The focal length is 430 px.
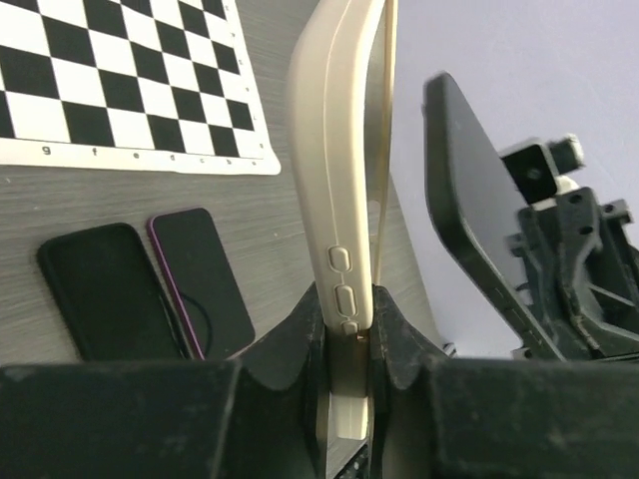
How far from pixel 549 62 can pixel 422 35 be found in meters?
0.233

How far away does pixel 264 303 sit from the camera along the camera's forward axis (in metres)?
0.481

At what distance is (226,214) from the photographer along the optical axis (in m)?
0.471

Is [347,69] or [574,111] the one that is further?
[574,111]

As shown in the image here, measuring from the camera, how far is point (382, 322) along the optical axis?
105 millimetres

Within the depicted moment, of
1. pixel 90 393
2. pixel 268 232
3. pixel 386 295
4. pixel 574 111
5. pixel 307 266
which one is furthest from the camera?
pixel 574 111

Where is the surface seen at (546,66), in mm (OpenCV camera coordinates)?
(376, -287, 681)

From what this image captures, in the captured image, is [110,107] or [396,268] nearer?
[110,107]

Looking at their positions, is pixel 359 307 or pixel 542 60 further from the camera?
pixel 542 60

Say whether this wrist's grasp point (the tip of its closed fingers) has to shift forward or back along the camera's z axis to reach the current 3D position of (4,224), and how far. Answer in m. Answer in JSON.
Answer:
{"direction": "forward", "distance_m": 0.162}

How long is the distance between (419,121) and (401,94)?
2.54 inches

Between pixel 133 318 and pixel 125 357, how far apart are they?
0.031m

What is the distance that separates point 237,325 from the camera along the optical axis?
43.3 cm

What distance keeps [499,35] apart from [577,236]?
0.627m

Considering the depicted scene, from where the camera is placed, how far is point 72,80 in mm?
374

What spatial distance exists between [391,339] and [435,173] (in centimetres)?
4.3

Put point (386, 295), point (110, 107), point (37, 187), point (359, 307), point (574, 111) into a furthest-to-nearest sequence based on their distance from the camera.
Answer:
point (574, 111) > point (110, 107) > point (37, 187) > point (386, 295) > point (359, 307)

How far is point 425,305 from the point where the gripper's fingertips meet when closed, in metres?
0.700

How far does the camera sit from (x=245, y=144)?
0.524 m

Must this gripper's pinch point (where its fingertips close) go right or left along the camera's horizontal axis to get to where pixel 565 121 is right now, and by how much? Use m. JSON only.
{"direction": "right", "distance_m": 0.397}

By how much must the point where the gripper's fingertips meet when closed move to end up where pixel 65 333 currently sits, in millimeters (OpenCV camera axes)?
(-190, 49, 173)

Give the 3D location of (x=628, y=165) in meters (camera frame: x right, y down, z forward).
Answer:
(0.488, -0.118, 0.637)

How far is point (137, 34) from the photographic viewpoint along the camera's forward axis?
440 millimetres

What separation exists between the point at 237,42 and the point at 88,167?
0.287m

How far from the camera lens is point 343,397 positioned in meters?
0.111

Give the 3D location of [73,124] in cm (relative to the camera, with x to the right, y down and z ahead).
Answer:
(-19.9, -9.4, 36.6)

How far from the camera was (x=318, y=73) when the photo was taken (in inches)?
2.82
